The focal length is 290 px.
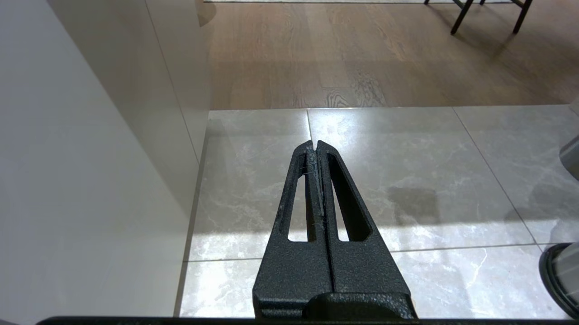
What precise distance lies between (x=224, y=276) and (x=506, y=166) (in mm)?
1023

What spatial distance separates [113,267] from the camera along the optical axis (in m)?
0.39

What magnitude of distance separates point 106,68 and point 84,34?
0.05m

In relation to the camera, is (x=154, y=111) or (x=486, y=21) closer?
(x=154, y=111)

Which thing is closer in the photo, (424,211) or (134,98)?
(134,98)

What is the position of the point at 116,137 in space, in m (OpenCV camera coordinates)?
(-0.235, -0.042, 0.401)

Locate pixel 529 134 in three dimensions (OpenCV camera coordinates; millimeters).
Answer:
(951, -134, 1155)

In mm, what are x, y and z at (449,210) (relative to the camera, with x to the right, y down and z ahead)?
(501, 130, 917)

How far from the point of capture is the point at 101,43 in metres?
0.36

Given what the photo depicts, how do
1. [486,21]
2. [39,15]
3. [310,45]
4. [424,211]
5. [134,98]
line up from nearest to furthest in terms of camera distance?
[39,15]
[134,98]
[424,211]
[310,45]
[486,21]

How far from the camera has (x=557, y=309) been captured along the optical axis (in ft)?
2.43

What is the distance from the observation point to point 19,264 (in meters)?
0.25

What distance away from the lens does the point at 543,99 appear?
1325 mm

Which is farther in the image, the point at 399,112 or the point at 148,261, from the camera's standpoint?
the point at 399,112

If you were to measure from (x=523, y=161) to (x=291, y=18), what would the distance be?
142.6 cm

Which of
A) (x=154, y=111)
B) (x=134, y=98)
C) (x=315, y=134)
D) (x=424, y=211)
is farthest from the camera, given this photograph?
(x=315, y=134)

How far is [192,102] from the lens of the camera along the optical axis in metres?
0.80

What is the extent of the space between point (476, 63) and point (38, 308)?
1864 millimetres

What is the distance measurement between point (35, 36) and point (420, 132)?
115.4 cm

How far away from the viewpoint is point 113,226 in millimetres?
391

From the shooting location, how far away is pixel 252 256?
0.80 meters

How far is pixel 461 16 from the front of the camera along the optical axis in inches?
67.01

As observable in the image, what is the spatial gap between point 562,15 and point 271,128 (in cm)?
223.1
